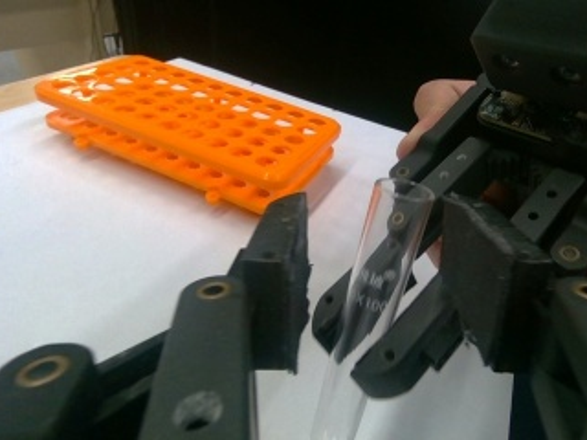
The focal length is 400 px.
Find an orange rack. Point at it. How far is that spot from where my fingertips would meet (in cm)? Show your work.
Where the fingertips would meet: pixel (370, 227), depth ≈ 11.2 cm
Orange rack: pixel (232, 142), depth ≈ 31.1 cm
Forward = object depth - fingertip depth = 31.1 - 11.2 = 19.9 cm
Right of the fingertips ≈ -9.1 cm
Down from the fingertips ≈ -6.3 cm
Distance = √(forward² + right² + down²) = √(19.9² + (-9.1)² + (-6.3)²) = 22.8 cm
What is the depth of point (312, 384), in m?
0.22
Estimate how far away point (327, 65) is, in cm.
110.8
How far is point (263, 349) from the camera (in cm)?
7.8
